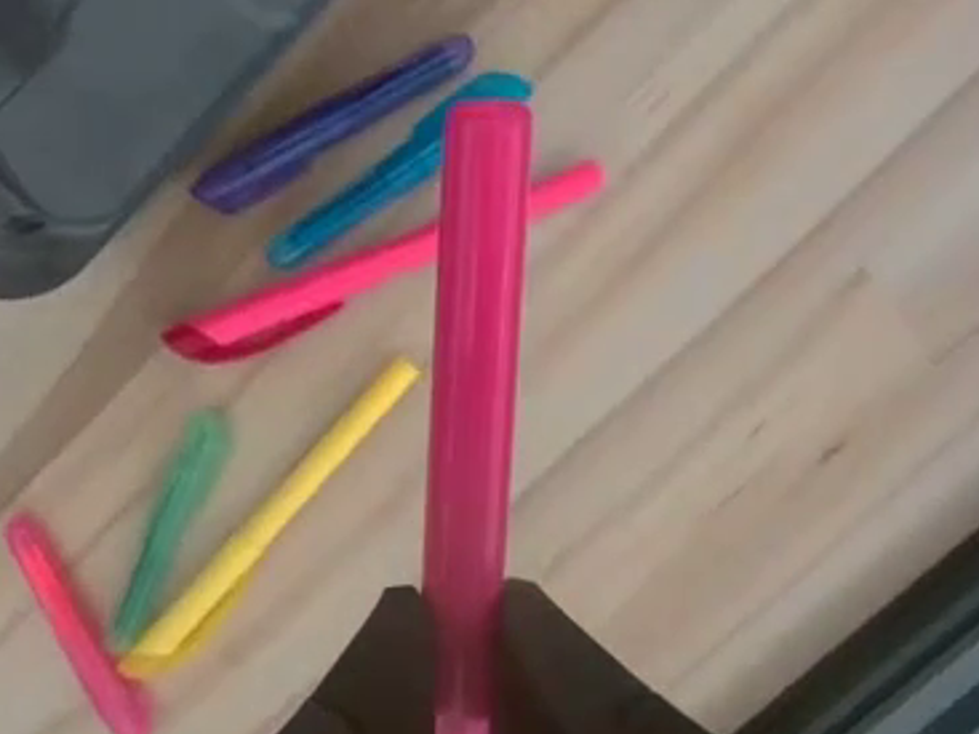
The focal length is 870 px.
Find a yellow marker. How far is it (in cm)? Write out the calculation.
Position in the image: (201, 604)
Endpoints: (138, 677), (412, 363)
Span in pixels = sqrt((412 - 138)^2 + (677 - 363)^2) = 417 px
True span: about 13.9 cm
Depth = focal length * true span / span in pixels = 870 * 13.9 / 417 = 29.0 cm
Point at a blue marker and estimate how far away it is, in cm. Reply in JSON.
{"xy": [409, 166], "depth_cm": 25.3}
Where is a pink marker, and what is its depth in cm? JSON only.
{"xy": [486, 148], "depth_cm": 9.7}
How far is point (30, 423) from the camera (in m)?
0.267
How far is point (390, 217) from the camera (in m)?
0.261
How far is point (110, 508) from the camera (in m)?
0.282
